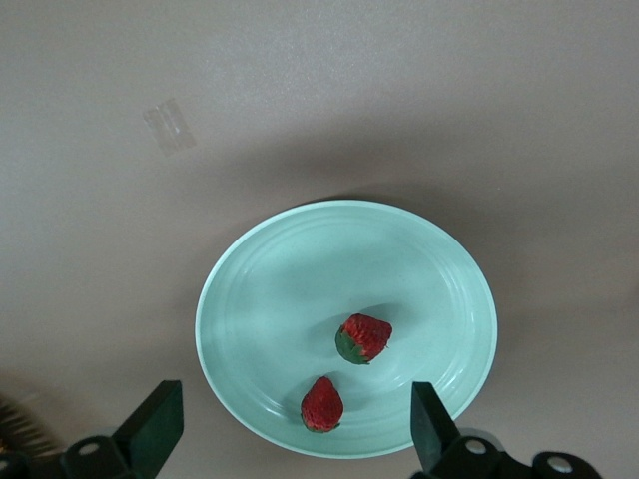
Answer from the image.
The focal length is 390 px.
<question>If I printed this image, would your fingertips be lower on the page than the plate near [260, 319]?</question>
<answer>yes</answer>
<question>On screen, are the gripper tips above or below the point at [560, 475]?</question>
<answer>above</answer>
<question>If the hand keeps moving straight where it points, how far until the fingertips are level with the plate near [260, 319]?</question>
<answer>roughly 4.3 inches</answer>
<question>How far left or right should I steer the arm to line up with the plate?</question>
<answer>left 1.3 inches</answer>
